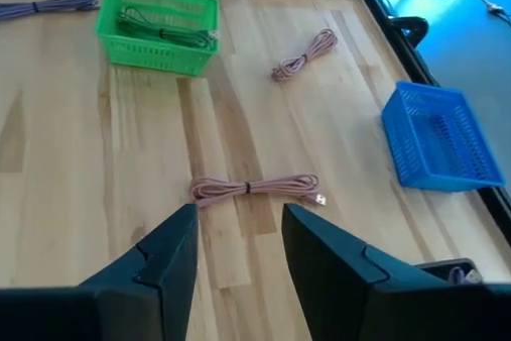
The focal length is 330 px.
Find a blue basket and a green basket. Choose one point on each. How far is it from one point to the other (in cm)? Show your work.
Blue basket: at (443, 159), depth ≈ 47.7 cm
Green basket: at (174, 8), depth ≈ 47.3 cm
Gap in the image plane ≈ 45.2 cm
Depth gap = 47.7 - 47.3 = 0.4 cm
Distance = sqrt(gap in the image plane^2 + depth gap^2) = sqrt(45.2^2 + 0.4^2) = 45.2 cm
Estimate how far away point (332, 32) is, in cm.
55.6
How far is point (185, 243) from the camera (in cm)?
7.8
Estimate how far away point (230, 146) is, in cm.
41.7
